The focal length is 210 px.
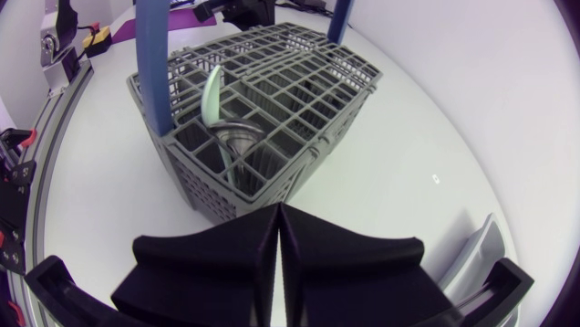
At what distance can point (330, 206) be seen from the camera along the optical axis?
23.3 centimetres

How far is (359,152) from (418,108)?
28.7cm

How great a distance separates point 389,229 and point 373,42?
0.719 m

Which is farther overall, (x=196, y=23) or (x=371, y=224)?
(x=196, y=23)

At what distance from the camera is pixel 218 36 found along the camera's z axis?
1.385 ft

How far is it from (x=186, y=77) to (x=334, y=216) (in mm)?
202

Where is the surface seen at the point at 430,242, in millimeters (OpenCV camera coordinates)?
(202, 115, 231)

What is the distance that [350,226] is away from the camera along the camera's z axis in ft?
0.737

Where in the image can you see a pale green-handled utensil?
(212,94)

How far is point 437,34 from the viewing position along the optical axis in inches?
16.11

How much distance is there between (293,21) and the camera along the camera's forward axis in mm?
593

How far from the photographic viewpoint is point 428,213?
259mm

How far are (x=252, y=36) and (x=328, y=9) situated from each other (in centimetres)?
90.3

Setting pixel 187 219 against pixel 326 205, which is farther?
pixel 326 205

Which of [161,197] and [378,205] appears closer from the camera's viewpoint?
[161,197]

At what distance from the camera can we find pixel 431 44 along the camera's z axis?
44.2cm

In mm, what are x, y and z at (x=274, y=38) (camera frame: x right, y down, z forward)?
(-15, -133, 193)

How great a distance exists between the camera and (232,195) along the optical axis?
99mm
